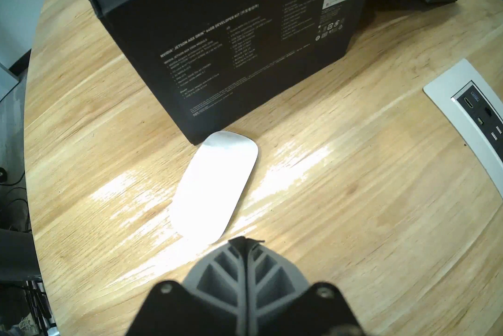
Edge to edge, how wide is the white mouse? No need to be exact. I'd put it at 6 centimeters.
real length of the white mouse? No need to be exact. around 11 centimeters
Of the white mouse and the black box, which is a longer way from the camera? The white mouse, I'd say.
